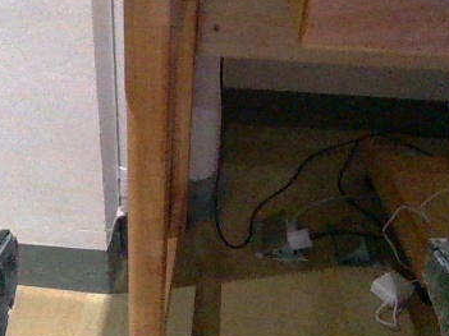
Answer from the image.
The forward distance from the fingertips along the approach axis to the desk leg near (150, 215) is 31.5 cm.
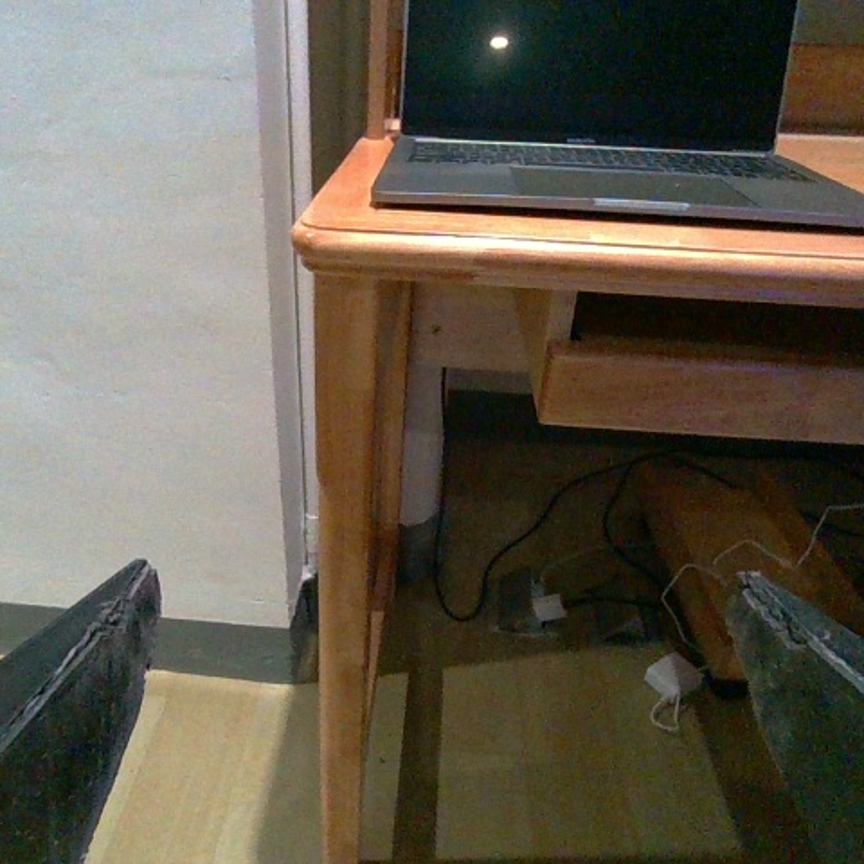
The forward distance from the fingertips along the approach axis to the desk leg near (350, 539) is 31.5 cm.
